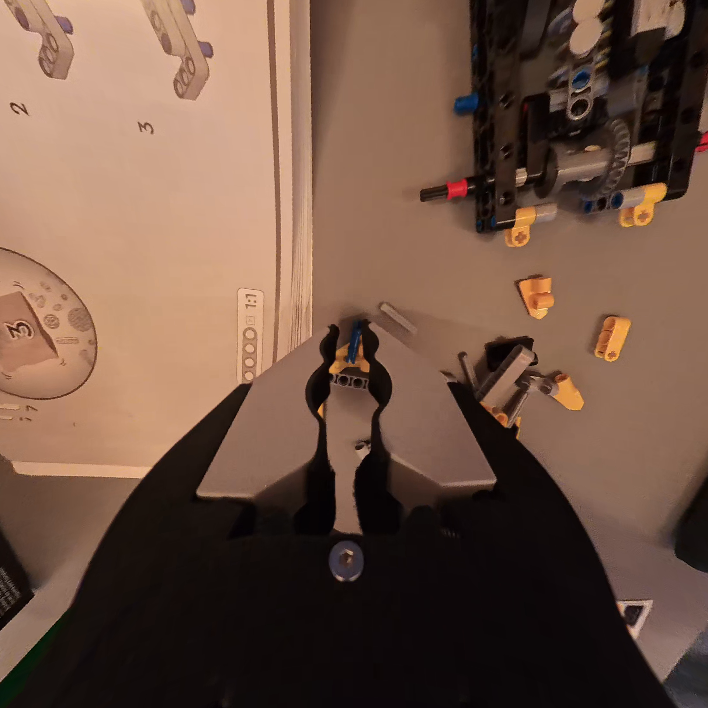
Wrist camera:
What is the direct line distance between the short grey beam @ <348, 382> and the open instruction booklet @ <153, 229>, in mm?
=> 120 mm
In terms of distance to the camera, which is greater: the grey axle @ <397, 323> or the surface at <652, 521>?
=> the surface at <652, 521>
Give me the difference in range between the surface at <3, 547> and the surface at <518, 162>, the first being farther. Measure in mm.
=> 81 mm
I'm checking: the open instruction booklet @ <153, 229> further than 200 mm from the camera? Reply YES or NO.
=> NO
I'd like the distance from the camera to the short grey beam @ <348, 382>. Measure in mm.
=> 164 mm
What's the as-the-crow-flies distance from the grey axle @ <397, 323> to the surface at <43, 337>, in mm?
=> 192 mm
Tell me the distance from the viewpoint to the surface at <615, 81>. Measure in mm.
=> 102 mm
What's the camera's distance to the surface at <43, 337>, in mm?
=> 161 mm
